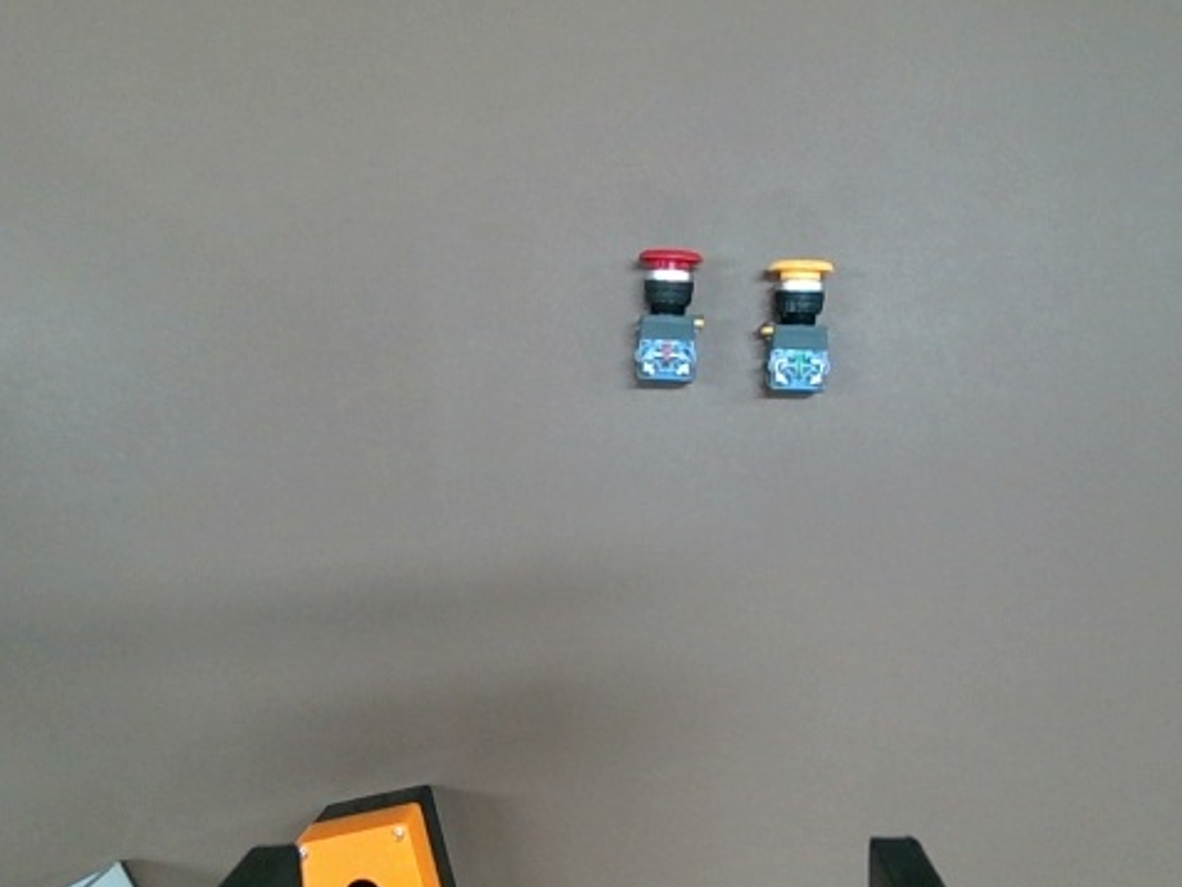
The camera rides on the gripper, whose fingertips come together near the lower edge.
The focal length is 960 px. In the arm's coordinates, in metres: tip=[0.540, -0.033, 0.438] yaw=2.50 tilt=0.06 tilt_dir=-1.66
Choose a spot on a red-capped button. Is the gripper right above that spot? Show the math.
Red-capped button: at (662, 258)
Going straight down, the gripper lands at: (646, 556)
Error right in the picture ~ 0.012 m
Error up in the picture ~ 0.178 m
Picture right, in the arm's axes = (cos(yaw), sin(yaw)) = (cos(2.50), sin(2.50)) = (-0.801, 0.598)
Picture up, in the arm's axes = (-sin(yaw), cos(yaw)) = (-0.598, -0.801)
Move = error right * picture right + error up * picture up = 0.012 * (-0.801, 0.598) + 0.178 * (-0.598, -0.801) = (-0.116, -0.135) m
New position = tip + move = (0.540, -0.033) + (-0.116, -0.135) = (0.424, -0.168) m
Length of the move = sqrt((-0.116)**2 + (-0.135)**2) = 0.178 m
Lined up (within 0.02 m)? 0.178 >= 0.02, so no
